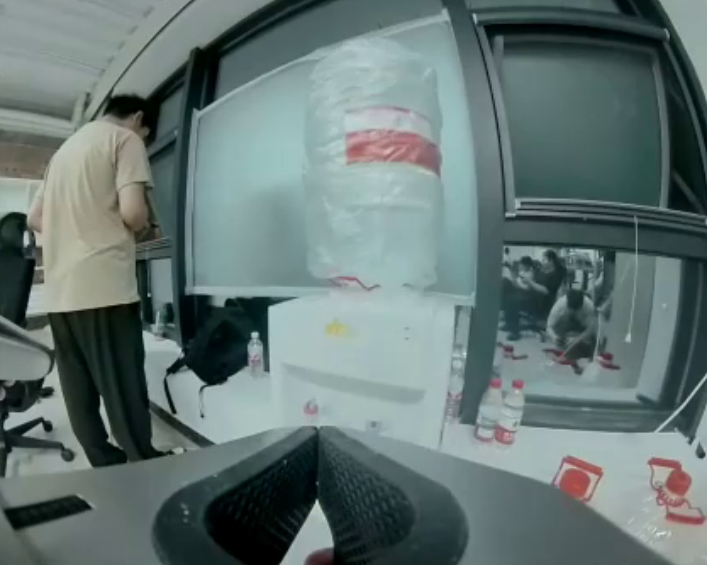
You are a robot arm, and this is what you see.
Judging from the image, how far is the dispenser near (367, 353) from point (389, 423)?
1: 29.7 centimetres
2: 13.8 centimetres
2
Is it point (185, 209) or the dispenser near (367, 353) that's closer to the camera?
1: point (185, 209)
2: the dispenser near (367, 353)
2
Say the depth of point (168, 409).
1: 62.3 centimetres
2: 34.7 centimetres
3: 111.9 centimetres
3
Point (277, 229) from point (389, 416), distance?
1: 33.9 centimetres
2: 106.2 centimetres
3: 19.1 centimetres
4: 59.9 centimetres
2
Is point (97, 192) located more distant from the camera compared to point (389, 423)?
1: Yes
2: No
1
